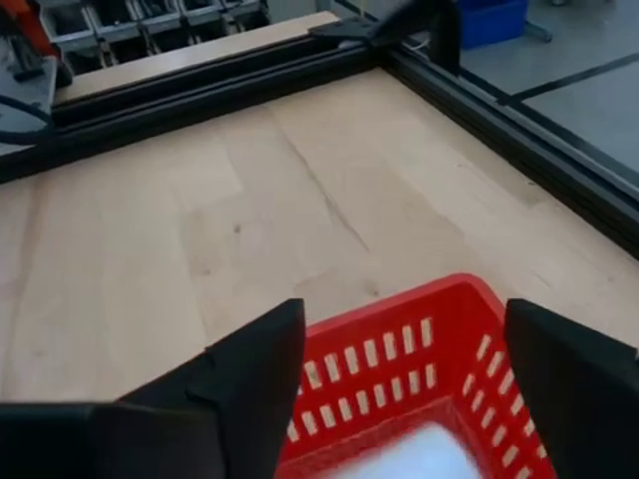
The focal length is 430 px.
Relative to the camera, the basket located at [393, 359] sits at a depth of 14.6 centimetres.
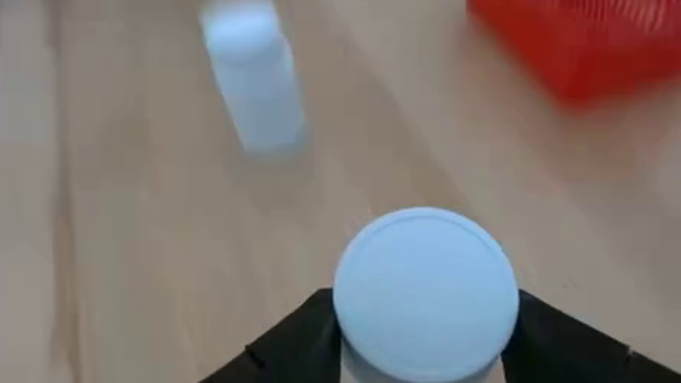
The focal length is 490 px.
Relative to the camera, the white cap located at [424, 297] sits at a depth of 8.9 centimetres.
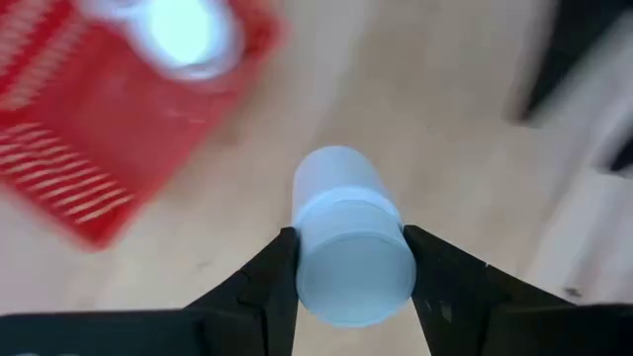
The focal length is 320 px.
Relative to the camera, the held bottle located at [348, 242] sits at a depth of 8.6 centimetres.
